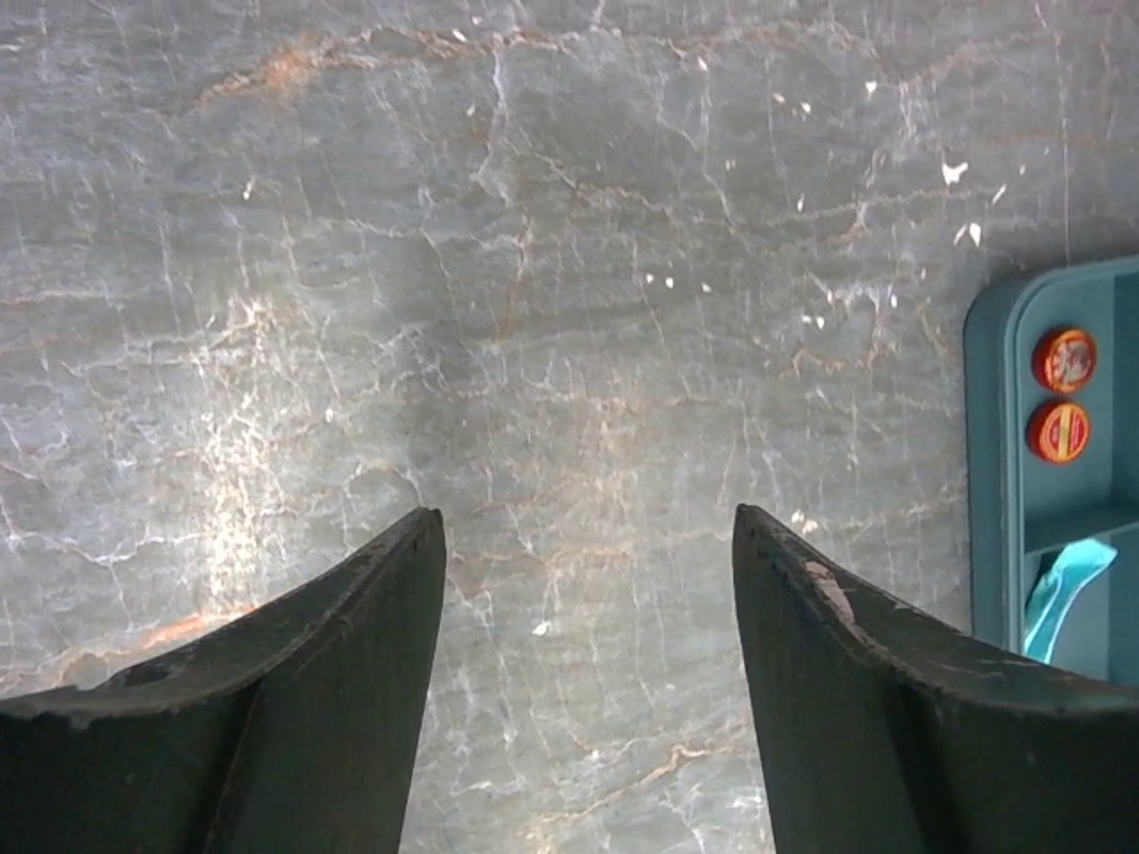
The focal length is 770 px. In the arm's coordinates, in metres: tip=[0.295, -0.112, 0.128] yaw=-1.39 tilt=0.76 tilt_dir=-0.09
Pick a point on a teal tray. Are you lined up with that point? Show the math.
Teal tray: at (1104, 497)
Spot straight below the gripper: (503, 431)
Error right in the image ≈ 0.260 m
Error up in the image ≈ -0.041 m
Image right, in the arm's axes = (cos(yaw), sin(yaw)) = (cos(-1.39), sin(-1.39)) = (0.180, -0.984)
Image up, in the arm's axes = (-sin(yaw), cos(yaw)) = (0.984, 0.180)
Move = error right · image right + error up · image up = 0.260 · (0.180, -0.984) + (-0.041) · (0.984, 0.180) = (0.006, -0.263) m
New position = tip + move = (0.295, -0.112) + (0.006, -0.263) = (0.301, -0.375) m
Length of the move = √(0.006² + (-0.263)²) = 0.263 m
Lined up (within 0.02 m)? 0.263 ≥ 0.02, so no
